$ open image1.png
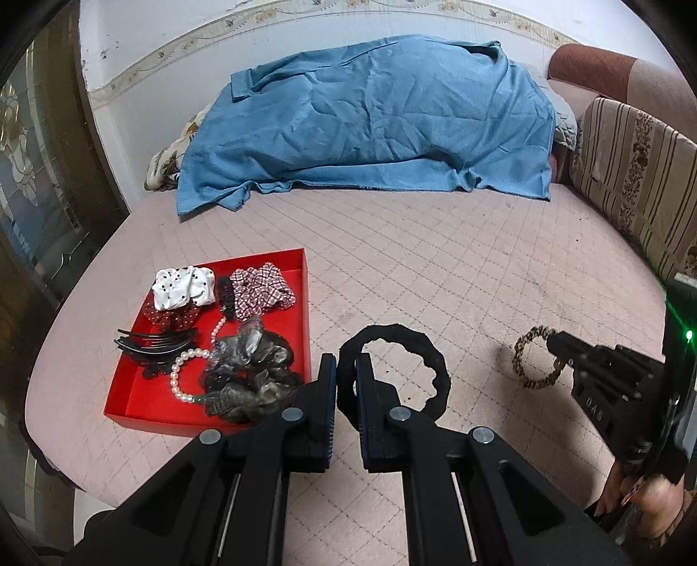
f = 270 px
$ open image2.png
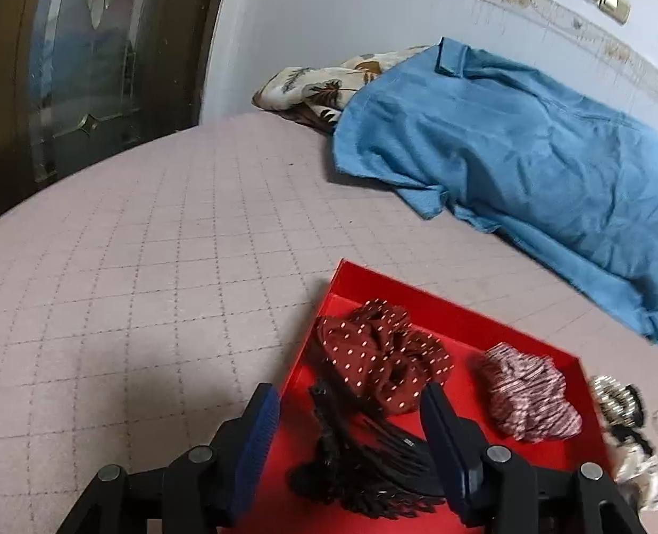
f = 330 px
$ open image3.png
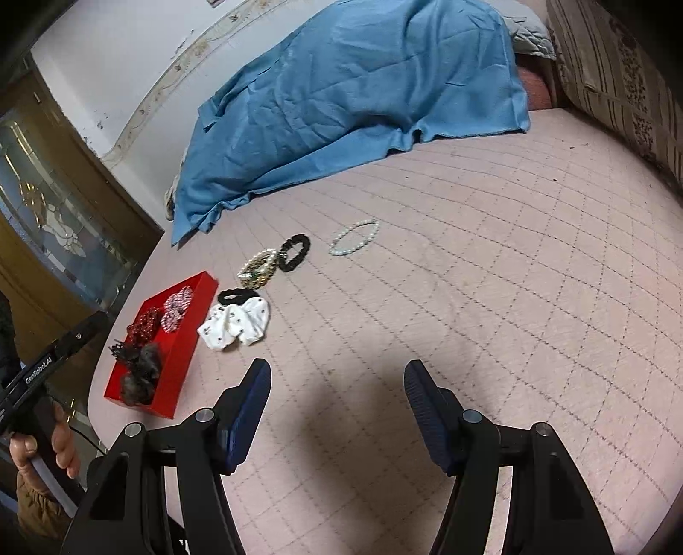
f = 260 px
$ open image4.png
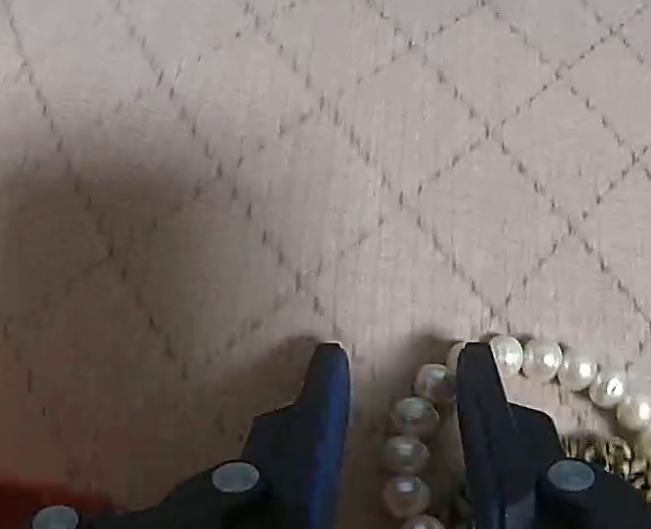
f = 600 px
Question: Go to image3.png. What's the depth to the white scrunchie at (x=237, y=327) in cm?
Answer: approximately 26.7 cm

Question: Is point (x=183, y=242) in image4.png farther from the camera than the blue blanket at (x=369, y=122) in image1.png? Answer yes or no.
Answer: no

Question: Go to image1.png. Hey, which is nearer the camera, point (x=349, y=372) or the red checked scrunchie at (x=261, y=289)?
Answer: point (x=349, y=372)

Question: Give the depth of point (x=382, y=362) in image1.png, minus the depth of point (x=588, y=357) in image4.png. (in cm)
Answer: 12.8 cm

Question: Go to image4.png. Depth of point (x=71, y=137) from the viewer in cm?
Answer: approximately 14.9 cm

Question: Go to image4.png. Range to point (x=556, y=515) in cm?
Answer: approximately 7.1 cm

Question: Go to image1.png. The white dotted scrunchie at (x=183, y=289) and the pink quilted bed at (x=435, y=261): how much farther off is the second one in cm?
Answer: approximately 10.2 cm

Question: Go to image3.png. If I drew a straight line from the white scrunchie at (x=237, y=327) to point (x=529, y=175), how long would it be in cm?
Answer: approximately 39.2 cm

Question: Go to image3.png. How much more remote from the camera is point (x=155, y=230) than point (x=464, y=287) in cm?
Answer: approximately 93.4 cm

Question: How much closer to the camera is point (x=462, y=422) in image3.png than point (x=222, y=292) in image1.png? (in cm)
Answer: 22.7 cm

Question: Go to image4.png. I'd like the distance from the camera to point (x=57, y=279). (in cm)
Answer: approximately 13.5 cm

